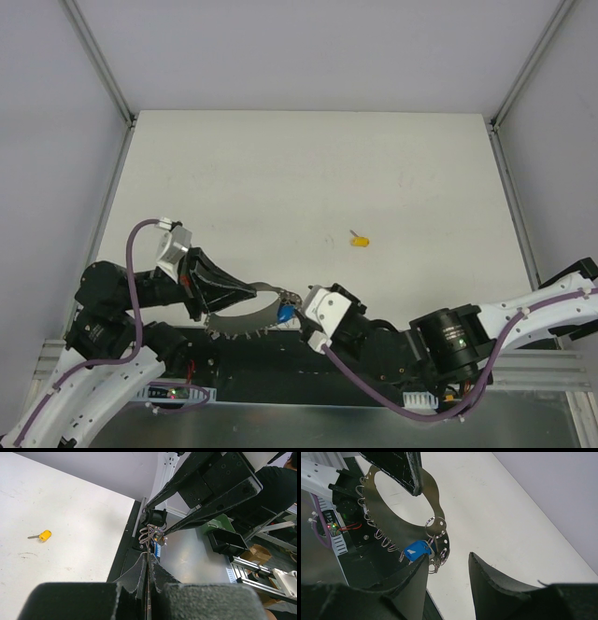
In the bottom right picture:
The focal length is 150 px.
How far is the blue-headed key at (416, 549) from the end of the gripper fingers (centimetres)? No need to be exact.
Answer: About 5 centimetres straight-line.
